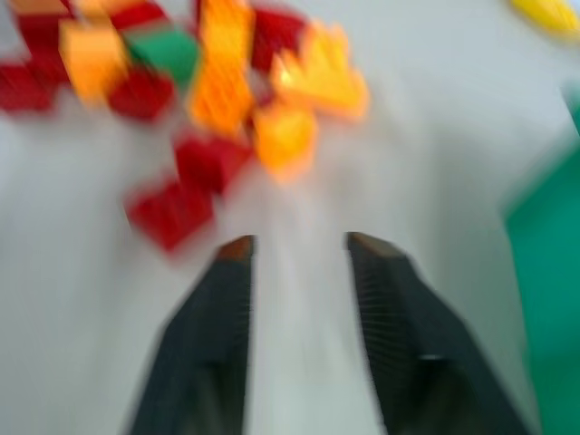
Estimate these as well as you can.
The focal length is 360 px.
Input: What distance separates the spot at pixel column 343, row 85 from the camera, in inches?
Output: The depth is 9.5 in.
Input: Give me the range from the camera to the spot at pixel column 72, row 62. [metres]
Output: 0.202 m.
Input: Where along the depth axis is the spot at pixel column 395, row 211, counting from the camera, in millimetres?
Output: Close to 214 mm.
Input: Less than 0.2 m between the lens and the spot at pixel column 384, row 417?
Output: Yep.
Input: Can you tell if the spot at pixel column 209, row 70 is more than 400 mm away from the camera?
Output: Nope.
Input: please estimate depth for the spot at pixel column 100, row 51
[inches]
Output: About 8.1 in from the camera.
